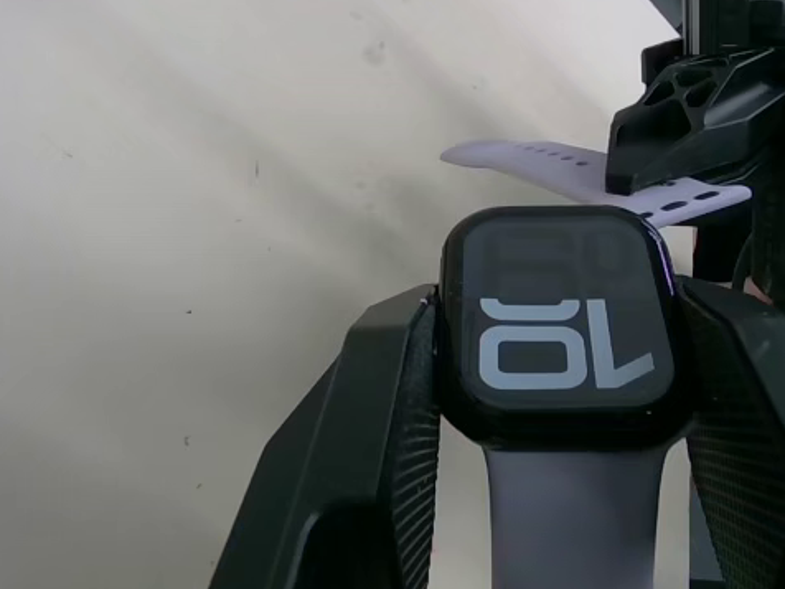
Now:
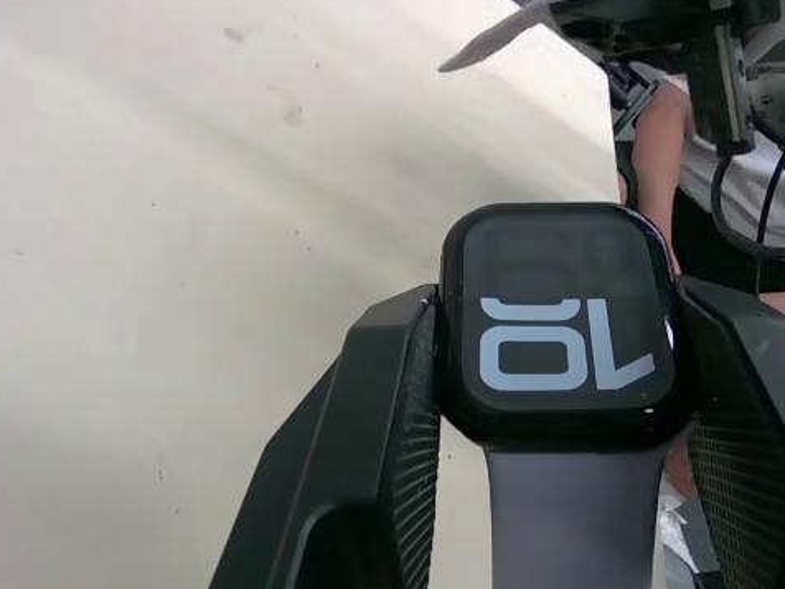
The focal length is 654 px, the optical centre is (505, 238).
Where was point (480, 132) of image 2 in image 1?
[561, 99]
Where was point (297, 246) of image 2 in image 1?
[361, 200]
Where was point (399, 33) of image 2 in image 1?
out of view
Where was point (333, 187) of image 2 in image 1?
[406, 138]
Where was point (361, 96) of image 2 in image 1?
[447, 40]
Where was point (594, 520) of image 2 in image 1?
moved
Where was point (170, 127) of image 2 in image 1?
[246, 46]
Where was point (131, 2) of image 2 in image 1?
out of view
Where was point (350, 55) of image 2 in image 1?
out of view
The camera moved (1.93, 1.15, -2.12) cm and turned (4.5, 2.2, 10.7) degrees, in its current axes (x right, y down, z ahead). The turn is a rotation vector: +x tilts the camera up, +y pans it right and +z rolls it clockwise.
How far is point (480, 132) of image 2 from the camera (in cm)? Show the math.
Match in image 1: (561, 99)
Lens distortion: small
Without the rotation = (561, 99) rotated by (-4.5, -2.2, -10.7) degrees = (514, 146)
Shift in x = 514 - 480 = 34 px
Pixels from centre = 514 - 505 = 9 px
Depth = (focal length × move right - pixels from centre × move ahead) / shift = (654 × 1.93 - 9 × (-2.12)) / 34 = (1262.22 - (-19.08)) / 34 = 1281.3 / 34 = 37.7 cm
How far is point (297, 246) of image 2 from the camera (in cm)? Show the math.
Match in image 1: (361, 200)
Lens distortion: small
Without the rotation = (361, 200) rotated by (-4.5, -2.2, -10.7) degrees = (335, 281)
Shift in x = 335 - 297 = 38 px
Pixels from centre = 335 - 505 = -170 px
Depth = (focal length × move right - pixels from centre × move ahead) / shift = (654 × 1.93 - (-170) × (-2.12)) / 38 = (1262.22 - 360.4) / 38 = 901.82 / 38 = 23.7 cm
